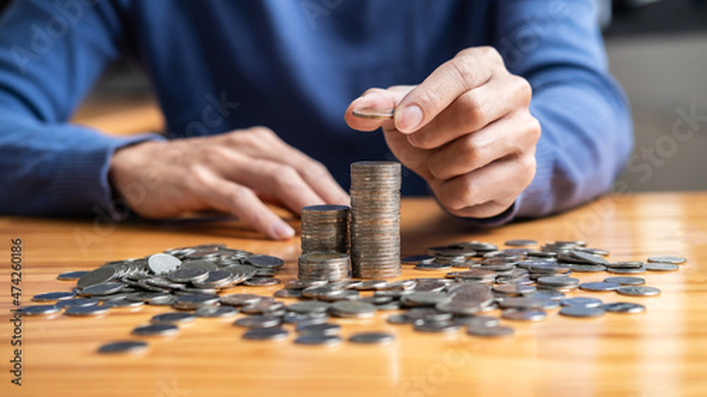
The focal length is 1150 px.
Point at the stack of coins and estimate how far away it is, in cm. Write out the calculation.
Location: (375, 219)
Edges: (375, 161), (375, 277)
Size in pixels = 277 - 161 = 116 px
Actual size ≈ 5.9 cm
Distance from the camera = focal length * actual size / size in pixels = 1150 * 5.9 / 116 = 58.5 cm
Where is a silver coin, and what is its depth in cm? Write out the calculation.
Location: (123, 348)
Edges: (98, 349), (146, 345)
Size in pixels = sqrt((146 - 98)^2 + (349 - 345)^2) = 48 px
Actual size ≈ 2.0 cm
Distance from the camera = focal length * actual size / size in pixels = 1150 * 2.0 / 48 = 47.9 cm
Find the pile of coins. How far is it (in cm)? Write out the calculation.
Location: (347, 297)
Edges: (24, 308), (680, 263)
Size in pixels = sqrt((680 - 24)^2 + (308 - 263)^2) = 658 px
Actual size ≈ 31.3 cm
Distance from the camera = focal length * actual size / size in pixels = 1150 * 31.3 / 658 = 54.7 cm
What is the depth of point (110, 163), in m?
0.763
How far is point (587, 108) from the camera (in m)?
0.774
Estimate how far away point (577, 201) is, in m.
0.762
